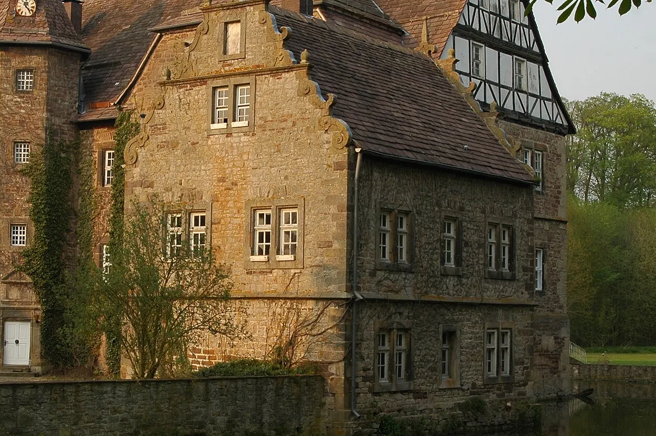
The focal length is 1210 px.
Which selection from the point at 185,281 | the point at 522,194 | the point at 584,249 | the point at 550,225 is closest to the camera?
the point at 185,281

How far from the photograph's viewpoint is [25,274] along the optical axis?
1211 inches

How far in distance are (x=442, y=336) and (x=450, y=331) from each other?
15.0 inches

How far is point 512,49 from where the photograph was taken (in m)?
35.4

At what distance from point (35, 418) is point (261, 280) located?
7762 millimetres

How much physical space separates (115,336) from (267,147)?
5.19 meters

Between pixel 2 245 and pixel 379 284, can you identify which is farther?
pixel 2 245

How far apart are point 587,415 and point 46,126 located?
1585cm

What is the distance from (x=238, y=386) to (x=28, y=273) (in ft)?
41.1

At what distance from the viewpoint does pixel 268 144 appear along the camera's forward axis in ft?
78.3

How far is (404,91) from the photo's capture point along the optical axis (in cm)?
2700

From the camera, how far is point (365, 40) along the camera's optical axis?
27.7 metres

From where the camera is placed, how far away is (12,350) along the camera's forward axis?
30611mm

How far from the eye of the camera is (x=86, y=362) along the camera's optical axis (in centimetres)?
3109

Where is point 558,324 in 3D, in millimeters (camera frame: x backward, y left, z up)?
(-35998, -6782, -3131)

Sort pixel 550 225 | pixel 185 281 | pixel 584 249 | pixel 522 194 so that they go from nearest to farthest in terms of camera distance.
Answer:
pixel 185 281, pixel 522 194, pixel 550 225, pixel 584 249

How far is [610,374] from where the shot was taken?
158ft

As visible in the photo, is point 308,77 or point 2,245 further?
point 2,245

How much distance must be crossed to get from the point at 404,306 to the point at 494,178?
14.8 ft

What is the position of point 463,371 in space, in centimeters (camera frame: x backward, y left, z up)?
(-2595, -287, -327)

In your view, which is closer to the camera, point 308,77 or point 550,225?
point 308,77

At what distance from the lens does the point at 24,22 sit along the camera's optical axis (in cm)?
3134

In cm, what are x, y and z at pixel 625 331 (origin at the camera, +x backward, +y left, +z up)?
(-6263, -1516, -581)
